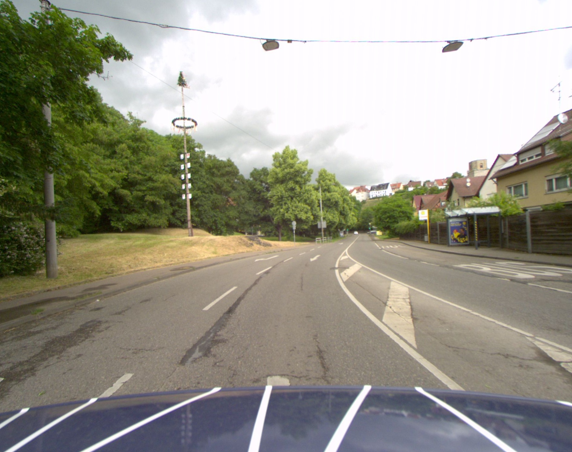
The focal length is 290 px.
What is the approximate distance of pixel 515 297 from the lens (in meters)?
7.52

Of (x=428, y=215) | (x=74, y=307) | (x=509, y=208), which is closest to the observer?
(x=74, y=307)

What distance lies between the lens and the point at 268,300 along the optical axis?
758cm

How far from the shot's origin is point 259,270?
14.0 meters

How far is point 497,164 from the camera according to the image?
42.2 metres

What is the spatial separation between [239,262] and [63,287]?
9.96 m

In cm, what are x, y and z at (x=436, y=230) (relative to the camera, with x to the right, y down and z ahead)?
(1416, 50, 2872)

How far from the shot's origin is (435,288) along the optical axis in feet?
28.8

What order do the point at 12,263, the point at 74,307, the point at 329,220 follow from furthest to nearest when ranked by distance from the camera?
the point at 329,220 → the point at 12,263 → the point at 74,307

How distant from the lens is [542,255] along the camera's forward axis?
47.7ft

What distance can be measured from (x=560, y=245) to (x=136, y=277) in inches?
718

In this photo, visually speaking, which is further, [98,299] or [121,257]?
[121,257]

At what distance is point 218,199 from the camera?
192 ft

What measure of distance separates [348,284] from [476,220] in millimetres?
13571

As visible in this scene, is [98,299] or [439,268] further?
[439,268]

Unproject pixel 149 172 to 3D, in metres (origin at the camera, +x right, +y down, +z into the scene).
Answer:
(-18.05, -6.94, 37.59)

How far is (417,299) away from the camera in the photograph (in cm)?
750

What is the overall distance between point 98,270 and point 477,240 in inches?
977

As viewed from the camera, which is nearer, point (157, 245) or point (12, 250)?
point (12, 250)

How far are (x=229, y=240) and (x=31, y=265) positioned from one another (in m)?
18.0

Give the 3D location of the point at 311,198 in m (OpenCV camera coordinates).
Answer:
(3.57, -4.01, 43.92)

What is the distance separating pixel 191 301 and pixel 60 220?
4654mm

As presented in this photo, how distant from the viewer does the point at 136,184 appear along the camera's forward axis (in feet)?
132
